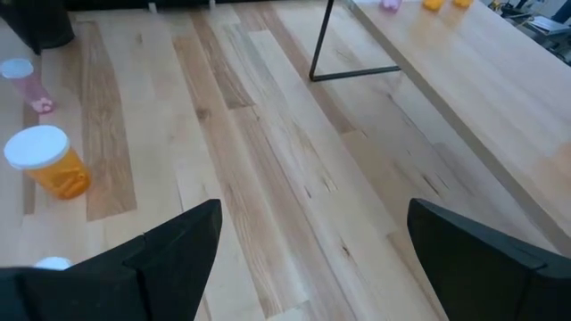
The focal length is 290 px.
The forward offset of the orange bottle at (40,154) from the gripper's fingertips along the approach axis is fourteen centimetres.
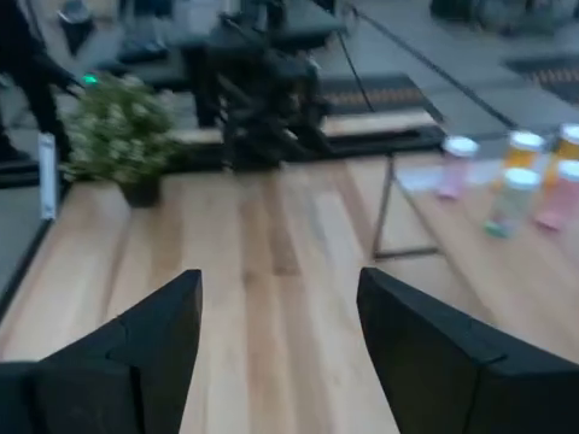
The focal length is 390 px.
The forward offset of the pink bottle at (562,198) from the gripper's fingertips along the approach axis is twenty-four centimetres.
